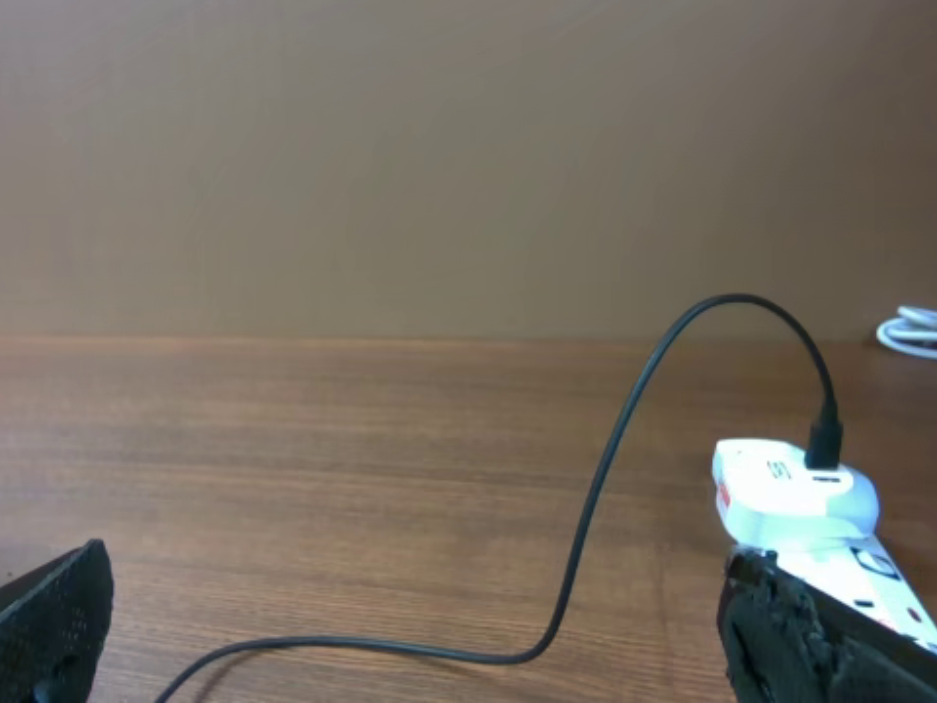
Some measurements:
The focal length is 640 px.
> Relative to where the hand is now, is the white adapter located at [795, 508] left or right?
Right
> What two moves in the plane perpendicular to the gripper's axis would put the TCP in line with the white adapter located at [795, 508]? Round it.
Right by 0.18 meters; down by 0.13 meters
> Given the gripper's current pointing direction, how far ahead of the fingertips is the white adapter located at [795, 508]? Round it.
Approx. 0.17 meters
